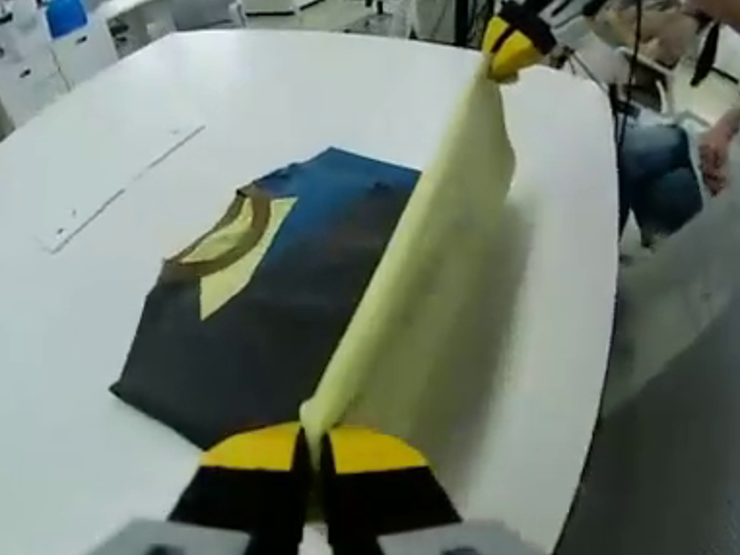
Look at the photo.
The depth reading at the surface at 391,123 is 530 mm.
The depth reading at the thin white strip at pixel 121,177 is 485 mm.
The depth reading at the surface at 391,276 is 156 mm.
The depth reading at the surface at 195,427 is 266 mm.
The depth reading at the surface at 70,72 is 1641 mm.
